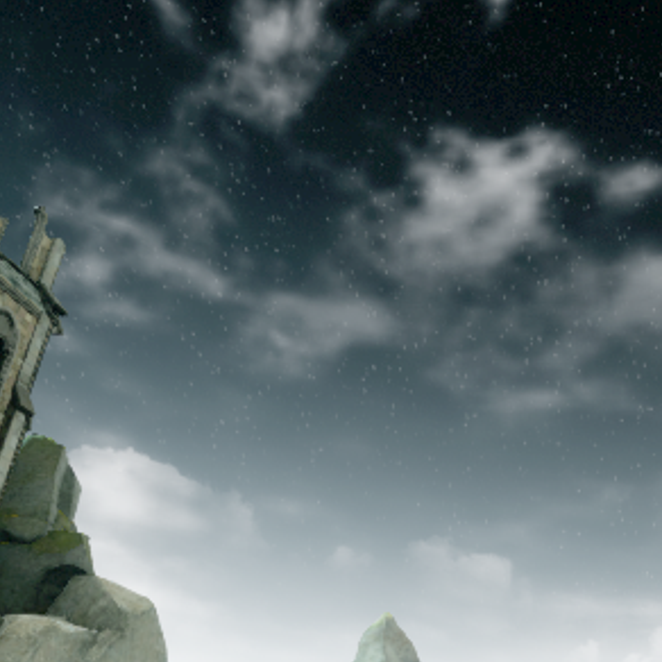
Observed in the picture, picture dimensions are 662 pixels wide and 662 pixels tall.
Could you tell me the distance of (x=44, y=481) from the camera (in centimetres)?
3108

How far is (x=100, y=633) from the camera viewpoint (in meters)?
25.3

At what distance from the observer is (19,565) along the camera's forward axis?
2819 centimetres

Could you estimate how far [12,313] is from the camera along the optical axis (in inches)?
1143

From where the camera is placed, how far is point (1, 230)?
97.9ft

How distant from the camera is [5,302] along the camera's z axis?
94.5 ft

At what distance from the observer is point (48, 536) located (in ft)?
97.1
